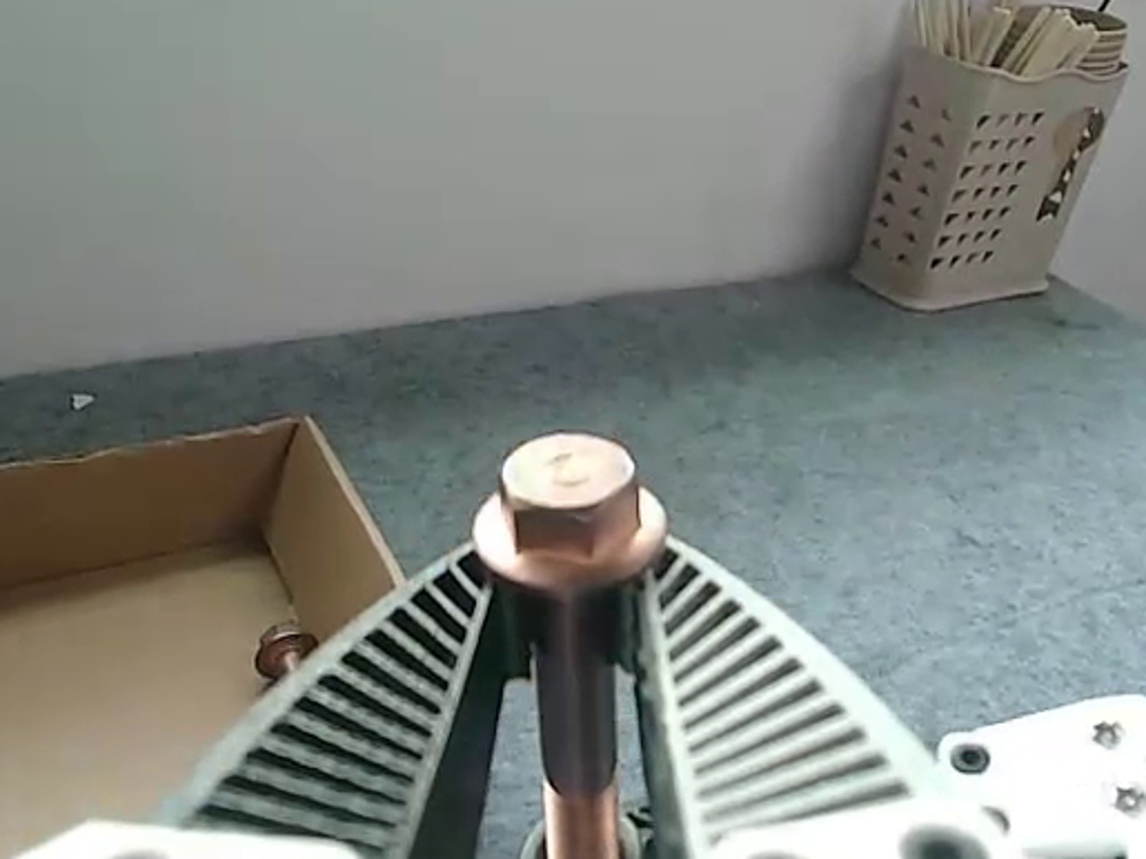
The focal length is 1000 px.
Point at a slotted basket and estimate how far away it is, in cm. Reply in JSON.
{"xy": [998, 145], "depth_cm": 61.2}
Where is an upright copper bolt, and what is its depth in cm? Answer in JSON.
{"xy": [579, 762], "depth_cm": 12.8}
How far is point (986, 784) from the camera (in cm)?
13.9
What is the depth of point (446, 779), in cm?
9.3
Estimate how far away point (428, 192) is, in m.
0.523
